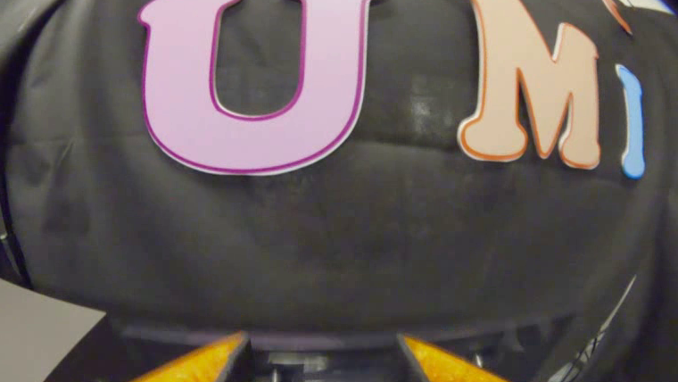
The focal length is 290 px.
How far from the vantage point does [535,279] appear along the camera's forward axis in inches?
15.28

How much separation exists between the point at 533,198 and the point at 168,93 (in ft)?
1.634

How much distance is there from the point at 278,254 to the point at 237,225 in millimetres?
66

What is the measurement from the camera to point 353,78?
0.929 ft

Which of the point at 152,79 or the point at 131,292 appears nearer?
the point at 152,79

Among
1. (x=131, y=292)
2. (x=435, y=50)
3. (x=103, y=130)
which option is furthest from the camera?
(x=131, y=292)

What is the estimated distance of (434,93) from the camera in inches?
11.59

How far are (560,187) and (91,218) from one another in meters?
0.728

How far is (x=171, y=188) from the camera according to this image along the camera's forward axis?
32.9 cm

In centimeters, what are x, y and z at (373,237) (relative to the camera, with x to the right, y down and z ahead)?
(4.1, 6.4, 34.4)

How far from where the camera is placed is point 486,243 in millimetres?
357

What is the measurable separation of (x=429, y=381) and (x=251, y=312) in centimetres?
35.1

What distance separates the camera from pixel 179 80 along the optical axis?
286mm

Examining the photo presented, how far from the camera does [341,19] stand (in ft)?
0.857

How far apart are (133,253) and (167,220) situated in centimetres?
10.5

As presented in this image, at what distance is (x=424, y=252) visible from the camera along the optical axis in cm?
35.3

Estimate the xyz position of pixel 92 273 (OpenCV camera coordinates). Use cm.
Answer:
(-43.9, 15.1, 36.0)

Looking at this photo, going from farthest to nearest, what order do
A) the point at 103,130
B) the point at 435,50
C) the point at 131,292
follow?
the point at 131,292 > the point at 103,130 > the point at 435,50

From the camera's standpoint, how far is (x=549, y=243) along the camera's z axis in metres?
0.372

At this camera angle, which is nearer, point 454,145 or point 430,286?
point 454,145

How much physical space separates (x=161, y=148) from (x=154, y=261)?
0.194 m

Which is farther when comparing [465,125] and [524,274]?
[524,274]

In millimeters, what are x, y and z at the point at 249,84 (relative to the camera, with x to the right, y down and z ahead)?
(-96, -136, 290)
